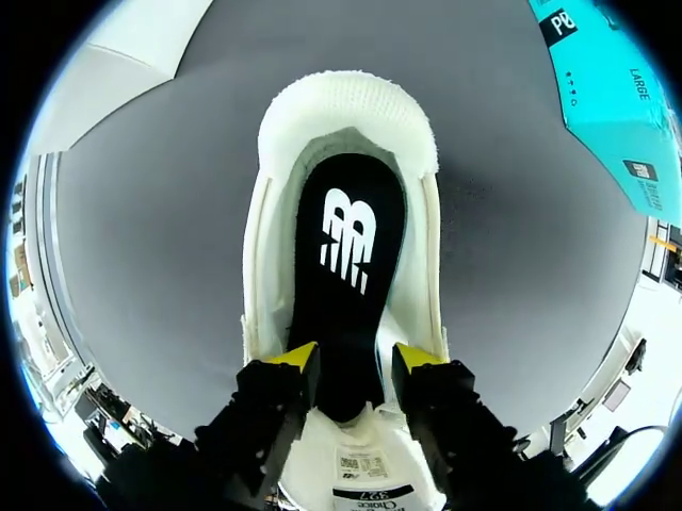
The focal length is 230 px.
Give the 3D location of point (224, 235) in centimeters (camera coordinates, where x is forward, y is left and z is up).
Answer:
(15.6, 10.6, 2.1)

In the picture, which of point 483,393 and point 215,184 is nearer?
point 215,184

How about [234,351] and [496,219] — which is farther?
[234,351]

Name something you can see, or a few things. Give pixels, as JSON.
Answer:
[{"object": "tongue", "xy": [368, 470]}, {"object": "black insole", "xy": [347, 257]}]

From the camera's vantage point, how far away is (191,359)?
197 mm

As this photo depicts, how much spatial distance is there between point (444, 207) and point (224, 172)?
0.172m

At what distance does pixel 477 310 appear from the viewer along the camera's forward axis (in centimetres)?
19.0

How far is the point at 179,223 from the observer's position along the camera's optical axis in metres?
0.149

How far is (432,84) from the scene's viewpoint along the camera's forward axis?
126 mm

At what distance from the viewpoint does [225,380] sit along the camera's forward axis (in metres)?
0.208

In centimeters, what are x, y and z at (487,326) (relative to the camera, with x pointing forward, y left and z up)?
(19.8, -13.5, -6.7)

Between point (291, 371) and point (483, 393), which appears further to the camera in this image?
point (483, 393)

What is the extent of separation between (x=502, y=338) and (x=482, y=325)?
4.5cm

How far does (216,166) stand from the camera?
138mm

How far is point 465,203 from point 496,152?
5.7 centimetres

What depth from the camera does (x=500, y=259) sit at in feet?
0.572

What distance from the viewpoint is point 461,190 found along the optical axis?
15.4 centimetres

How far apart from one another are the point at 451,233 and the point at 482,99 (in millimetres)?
124
